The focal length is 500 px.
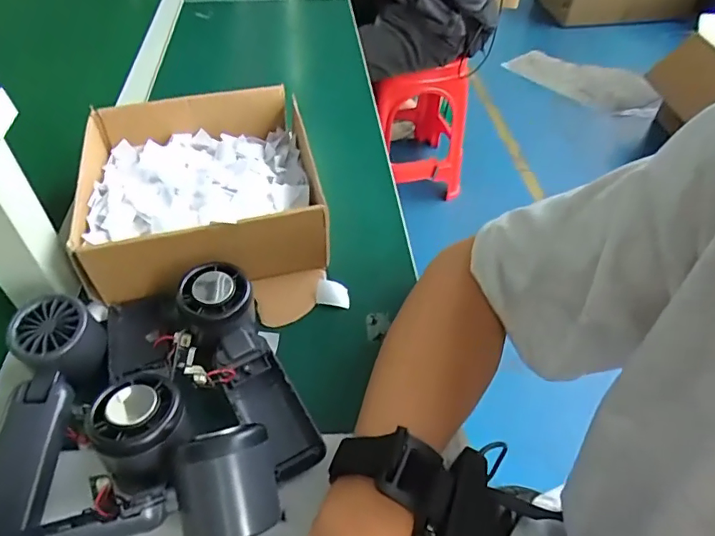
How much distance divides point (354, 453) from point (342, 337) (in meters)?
0.131

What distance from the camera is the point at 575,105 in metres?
2.156

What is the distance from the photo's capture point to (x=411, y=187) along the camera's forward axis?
5.363ft

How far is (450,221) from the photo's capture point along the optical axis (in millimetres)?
1728

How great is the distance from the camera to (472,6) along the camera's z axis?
1283mm

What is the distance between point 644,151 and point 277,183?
2112mm

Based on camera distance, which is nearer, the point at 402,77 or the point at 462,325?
the point at 462,325

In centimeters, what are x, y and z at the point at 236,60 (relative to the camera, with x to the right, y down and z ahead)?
(-25.1, -42.7, 101.6)

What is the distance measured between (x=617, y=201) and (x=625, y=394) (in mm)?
110

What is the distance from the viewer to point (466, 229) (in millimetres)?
1766

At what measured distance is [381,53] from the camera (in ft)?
4.189

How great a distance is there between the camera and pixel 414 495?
0.262 m

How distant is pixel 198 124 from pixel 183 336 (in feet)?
0.879

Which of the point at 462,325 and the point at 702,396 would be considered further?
the point at 462,325

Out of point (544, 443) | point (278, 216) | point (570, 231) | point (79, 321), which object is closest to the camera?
point (570, 231)

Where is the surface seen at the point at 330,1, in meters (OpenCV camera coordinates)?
(-0.050, -0.474, 0.892)

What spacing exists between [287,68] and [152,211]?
69.7cm

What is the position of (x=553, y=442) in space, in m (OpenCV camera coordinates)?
(0.228, 0.206, 0.614)

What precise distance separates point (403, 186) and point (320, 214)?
1.254m

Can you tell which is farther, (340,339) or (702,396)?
(340,339)

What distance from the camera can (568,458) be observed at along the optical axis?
0.608m

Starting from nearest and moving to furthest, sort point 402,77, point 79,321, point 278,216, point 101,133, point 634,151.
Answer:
point 79,321 → point 278,216 → point 101,133 → point 402,77 → point 634,151

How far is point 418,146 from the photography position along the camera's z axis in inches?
74.49
